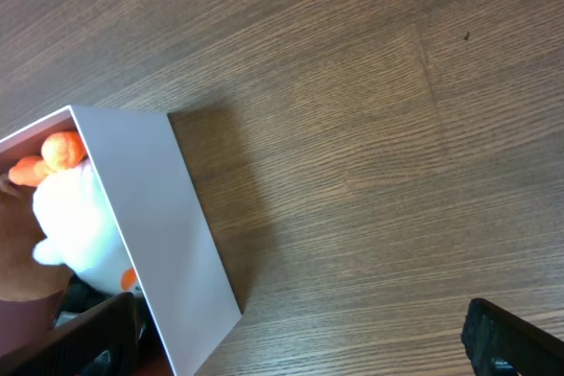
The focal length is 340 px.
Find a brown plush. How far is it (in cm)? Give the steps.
Position in the image: (14, 280)
Edges: (24, 187), (24, 300)
Span in pixels = 300 − 187 = 113 px
True span ≈ 9.0 cm
Depth = focal length × true span / span in pixels = 340 × 9.0 / 113 = 27.1 cm
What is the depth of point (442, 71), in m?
0.234
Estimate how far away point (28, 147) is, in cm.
24.8
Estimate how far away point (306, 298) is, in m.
0.283
